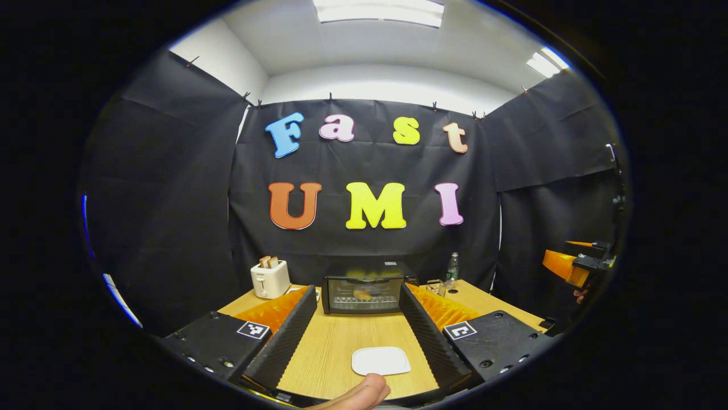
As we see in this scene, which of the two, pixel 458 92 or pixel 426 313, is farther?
pixel 458 92

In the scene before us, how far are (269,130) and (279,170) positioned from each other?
0.34 m

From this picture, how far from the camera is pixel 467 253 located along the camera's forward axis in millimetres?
945

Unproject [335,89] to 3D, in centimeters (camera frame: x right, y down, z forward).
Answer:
(-20.6, -102.7, 109.9)

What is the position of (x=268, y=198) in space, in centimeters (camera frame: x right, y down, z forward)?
(-52.3, -6.3, 92.1)

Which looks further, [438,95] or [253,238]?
[438,95]

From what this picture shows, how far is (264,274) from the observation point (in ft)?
1.89

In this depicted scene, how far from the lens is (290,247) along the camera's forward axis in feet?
2.94

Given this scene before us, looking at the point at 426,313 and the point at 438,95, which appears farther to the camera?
the point at 438,95

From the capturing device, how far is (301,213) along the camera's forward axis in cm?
94.0

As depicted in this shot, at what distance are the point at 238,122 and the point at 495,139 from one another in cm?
178.2

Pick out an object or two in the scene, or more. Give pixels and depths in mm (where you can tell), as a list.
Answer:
- black electric oven [364,291]: 545 mm
- wooden table [341,341]: 387 mm
- white toaster [271,277]: 586 mm
- white plate [380,360]

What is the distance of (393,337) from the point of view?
403 mm

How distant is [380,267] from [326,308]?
10.58 inches

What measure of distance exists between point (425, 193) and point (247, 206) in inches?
39.72

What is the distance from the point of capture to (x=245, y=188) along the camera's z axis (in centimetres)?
85.6

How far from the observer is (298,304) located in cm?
10.3

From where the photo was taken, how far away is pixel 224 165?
77.8 cm
